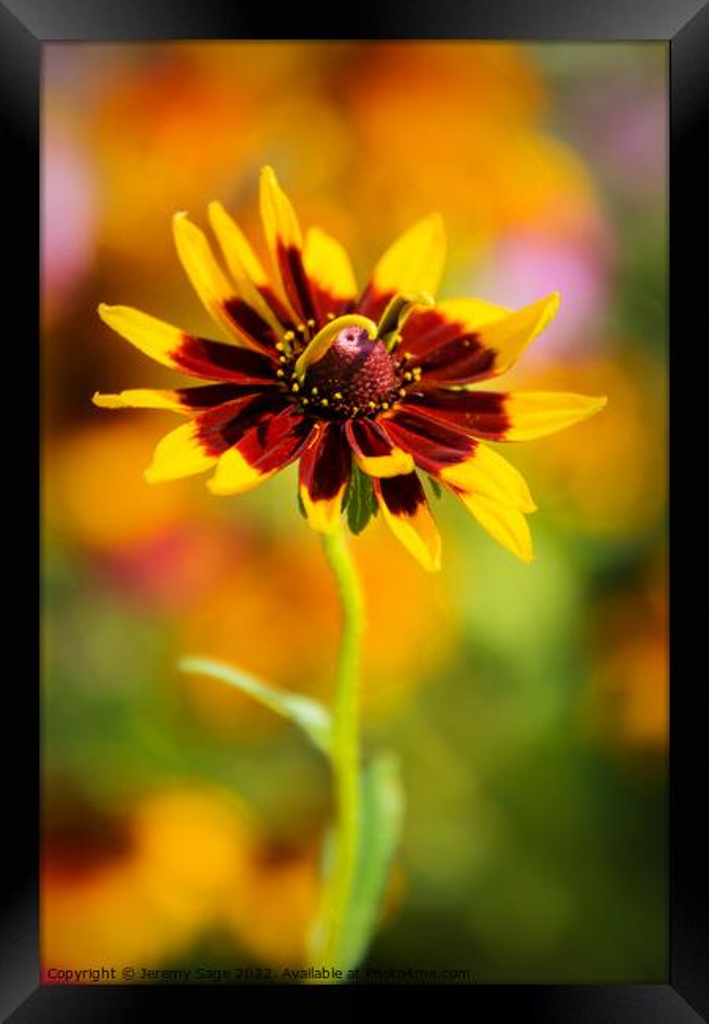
max dimension of the flower near <345, 380>: 7.1cm
width of the green stem in scene: 0.4cm
the flower near <345, 380> distance to camera: 25.1cm
